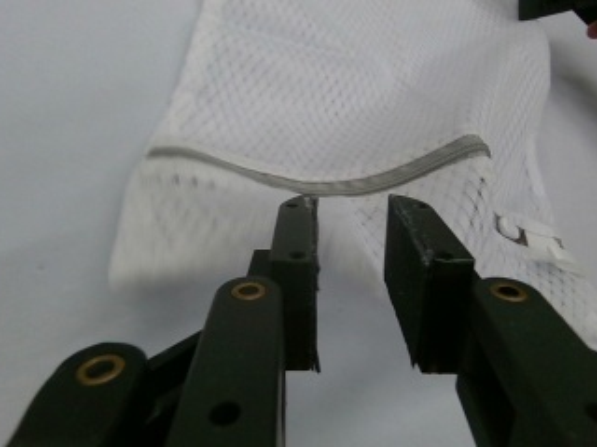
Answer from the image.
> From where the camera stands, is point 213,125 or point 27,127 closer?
Point 27,127.
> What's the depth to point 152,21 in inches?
9in.
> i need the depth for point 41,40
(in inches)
8in.
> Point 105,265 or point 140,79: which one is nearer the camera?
Point 105,265.
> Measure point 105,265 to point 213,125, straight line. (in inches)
3in.
